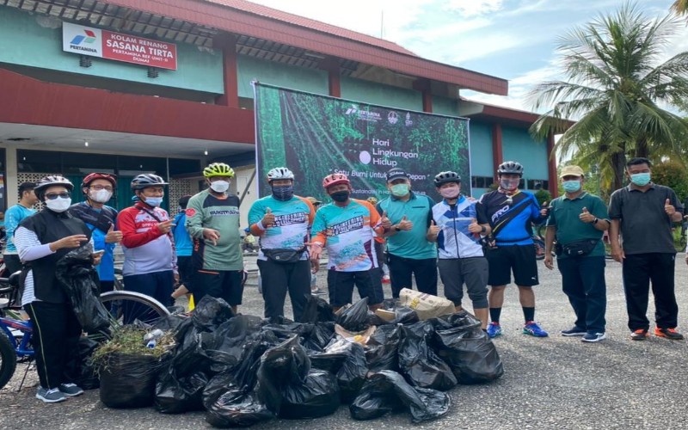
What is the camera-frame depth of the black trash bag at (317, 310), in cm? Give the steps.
Edge pixels: (299, 320), (334, 320)
Physical size parallel to the image plane ≈ 30.8 cm
Size in the image = 334 − 299 = 35 px
Focal length ≈ 570 px
Depth = focal length × physical size / size in the image = 570 × 30.8 / 35 = 501.6 cm
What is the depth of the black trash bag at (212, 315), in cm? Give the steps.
Edge pixels: (224, 299), (197, 328)
Physical size parallel to the image plane ≈ 32.2 cm
Size in the image = √((224 − 197)² + (328 − 299)²) = 40 px
Depth = focal length × physical size / size in the image = 570 × 32.2 / 40 = 458.9 cm
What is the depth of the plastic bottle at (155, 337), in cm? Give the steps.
Edge pixels: (159, 329), (146, 347)
Physical size parallel to the image plane ≈ 17.2 cm
Size in the image = √((159 − 146)² + (347 − 329)²) = 22 px
Depth = focal length × physical size / size in the image = 570 × 17.2 / 22 = 445.6 cm
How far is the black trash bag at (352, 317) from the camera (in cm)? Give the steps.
Edge pixels: (336, 316), (369, 316)
Physical size parallel to the image plane ≈ 28.1 cm
Size in the image = 369 − 336 = 33 px
Depth = focal length × physical size / size in the image = 570 × 28.1 / 33 = 485.4 cm
